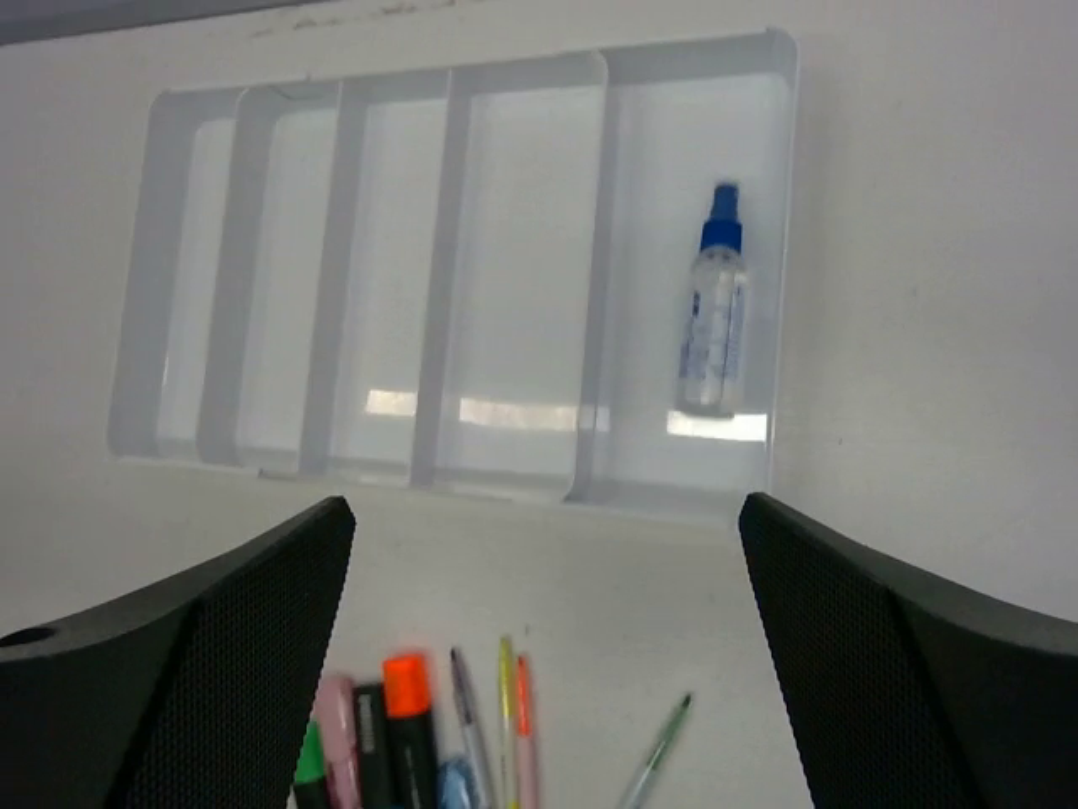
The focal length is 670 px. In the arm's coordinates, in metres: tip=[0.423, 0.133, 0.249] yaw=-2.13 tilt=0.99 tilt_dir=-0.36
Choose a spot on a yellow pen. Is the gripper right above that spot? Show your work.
Yellow pen: at (507, 661)
Where the gripper would land: (672, 481)
Gap right in the image ≈ -0.099 m
Gap up in the image ≈ -0.109 m
Image right, in the arm's axes = (cos(yaw), sin(yaw)) = (cos(-2.13), sin(-2.13)) = (-0.531, -0.848)
Image up, in the arm's axes = (-sin(yaw), cos(yaw)) = (0.848, -0.531)
Move = gap right · image right + gap up · image up = -0.099 · (-0.531, -0.848) + (-0.109) · (0.848, -0.531) = (-0.040, 0.142) m
New position = tip + move = (0.423, 0.133) + (-0.040, 0.142) = (0.383, 0.275) m
Distance to move = √((-0.040)² + 0.142²) = 0.148 m
Lined up (within 0.02 m)? 0.148 ≥ 0.02, so no
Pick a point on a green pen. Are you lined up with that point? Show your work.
Green pen: at (671, 725)
Where the gripper would land: (672, 481)
Gap right in the image ≈ -0.002 m
Gap up in the image ≈ -0.138 m
Image right, in the arm's axes = (cos(yaw), sin(yaw)) = (cos(-2.13), sin(-2.13)) = (-0.531, -0.848)
Image up, in the arm's axes = (-sin(yaw), cos(yaw)) = (0.848, -0.531)
Move = gap right · image right + gap up · image up = -0.002 · (-0.531, -0.848) + (-0.138) · (0.848, -0.531) = (-0.116, 0.075) m
New position = tip + move = (0.423, 0.133) + (-0.116, 0.075) = (0.307, 0.208) m
Distance to move = √((-0.116)² + 0.075²) = 0.138 m
Lined up (within 0.02 m)? 0.138 ≥ 0.02, so no
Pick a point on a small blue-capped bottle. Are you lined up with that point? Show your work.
Small blue-capped bottle: at (713, 344)
Where the gripper would land: (672, 481)
Gap right in the image ≈ 0.025 m
Gap up in the image ≈ 0.073 m
Image right, in the arm's axes = (cos(yaw), sin(yaw)) = (cos(-2.13), sin(-2.13)) = (-0.531, -0.848)
Image up, in the arm's axes = (-sin(yaw), cos(yaw)) = (0.848, -0.531)
Move = gap right · image right + gap up · image up = 0.025 · (-0.531, -0.848) + 0.073 · (0.848, -0.531) = (0.049, -0.060) m
New position = tip + move = (0.423, 0.133) + (0.049, -0.060) = (0.472, 0.073) m
Distance to move = √(0.049² + (-0.060)²) = 0.077 m
Lined up (within 0.02 m)? 0.077 ≥ 0.02, so no
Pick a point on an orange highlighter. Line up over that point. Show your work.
Orange highlighter: at (526, 740)
Where the gripper would land: (672, 481)
Gap right in the image ≈ -0.086 m
Gap up in the image ≈ -0.154 m
Image right, in the arm's axes = (cos(yaw), sin(yaw)) = (cos(-2.13), sin(-2.13)) = (-0.531, -0.848)
Image up, in the arm's axes = (-sin(yaw), cos(yaw)) = (0.848, -0.531)
Move = gap right · image right + gap up · image up = -0.086 · (-0.531, -0.848) + (-0.154) · (0.848, -0.531) = (-0.085, 0.155) m
New position = tip + move = (0.423, 0.133) + (-0.085, 0.155) = (0.338, 0.288) m
Distance to move = √((-0.085)² + 0.155²) = 0.177 m
Lined up before the move (within 0.02 m)? 0.177 ≥ 0.02, so no
